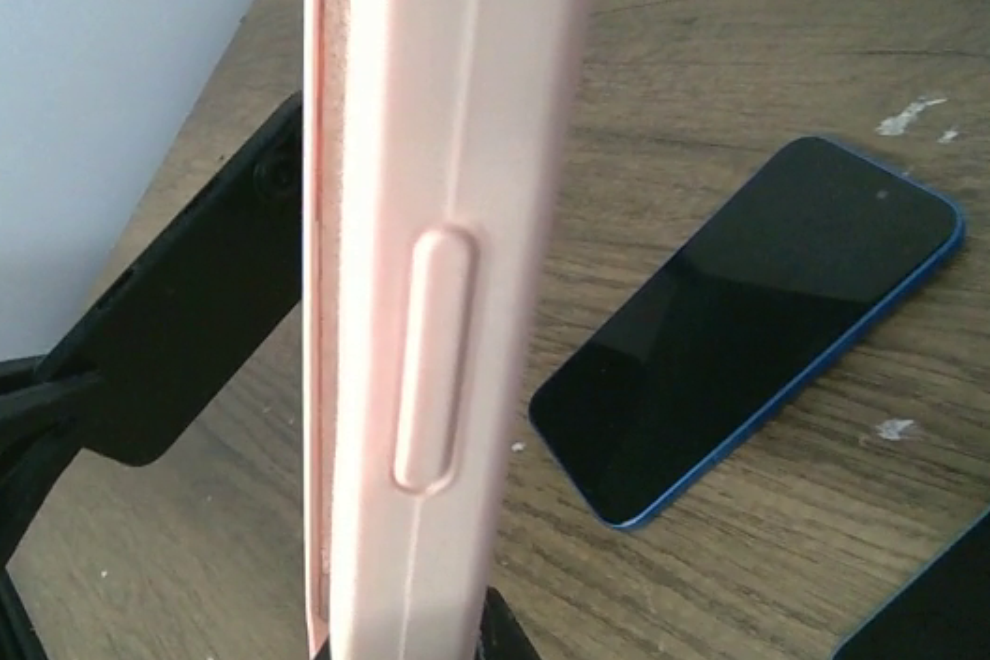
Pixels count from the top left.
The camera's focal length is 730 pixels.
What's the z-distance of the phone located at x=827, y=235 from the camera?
24.0 centimetres

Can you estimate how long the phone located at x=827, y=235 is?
14.6 centimetres

